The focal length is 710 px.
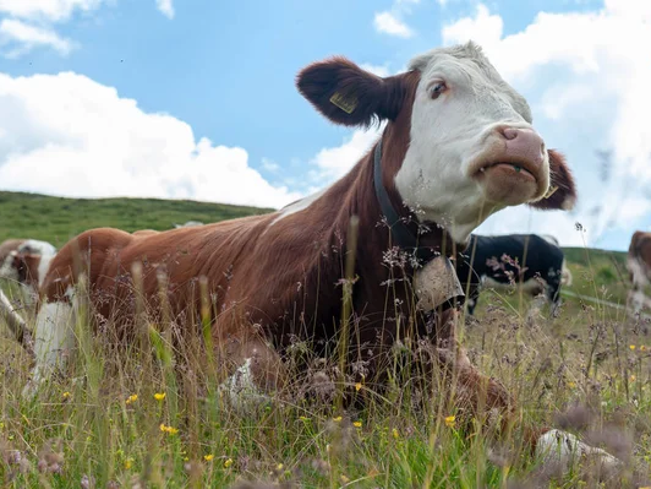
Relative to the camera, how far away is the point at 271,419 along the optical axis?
10.7ft

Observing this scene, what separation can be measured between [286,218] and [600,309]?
198 centimetres

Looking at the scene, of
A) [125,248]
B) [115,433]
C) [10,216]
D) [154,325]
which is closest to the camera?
[115,433]

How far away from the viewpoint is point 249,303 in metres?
3.93

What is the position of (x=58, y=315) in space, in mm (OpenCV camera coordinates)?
(-2085, 554, 5572)

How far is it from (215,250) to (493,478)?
2.81 meters

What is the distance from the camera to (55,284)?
5.79m

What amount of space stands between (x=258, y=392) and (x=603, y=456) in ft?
5.11

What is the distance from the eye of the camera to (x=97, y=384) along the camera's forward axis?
329 cm

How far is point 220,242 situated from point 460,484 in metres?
3.04

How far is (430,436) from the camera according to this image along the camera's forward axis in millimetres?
2697

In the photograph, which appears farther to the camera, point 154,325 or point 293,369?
point 154,325

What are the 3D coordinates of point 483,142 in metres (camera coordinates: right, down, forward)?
(0.73, -0.47, 3.27)

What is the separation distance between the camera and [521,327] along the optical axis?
3.75m

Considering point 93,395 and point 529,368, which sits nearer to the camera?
point 93,395

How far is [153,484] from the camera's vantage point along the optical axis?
2.31 metres

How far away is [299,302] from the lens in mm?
3751

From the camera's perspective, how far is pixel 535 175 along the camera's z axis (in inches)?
128

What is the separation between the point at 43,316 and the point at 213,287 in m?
2.04

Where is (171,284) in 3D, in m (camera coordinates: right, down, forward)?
(-0.93, 0.25, 4.34)

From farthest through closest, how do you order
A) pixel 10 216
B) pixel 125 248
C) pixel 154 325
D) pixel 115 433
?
1. pixel 10 216
2. pixel 125 248
3. pixel 154 325
4. pixel 115 433

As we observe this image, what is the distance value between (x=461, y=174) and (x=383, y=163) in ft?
2.08

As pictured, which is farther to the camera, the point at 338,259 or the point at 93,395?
the point at 338,259
